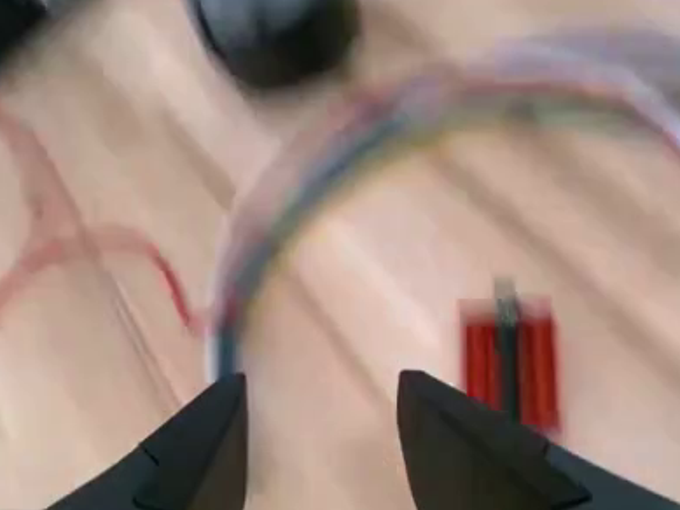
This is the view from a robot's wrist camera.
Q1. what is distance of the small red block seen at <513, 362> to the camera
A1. 27.7 cm

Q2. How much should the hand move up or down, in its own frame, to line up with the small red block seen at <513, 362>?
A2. down: 7.0 cm

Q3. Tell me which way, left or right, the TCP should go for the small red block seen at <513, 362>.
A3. right

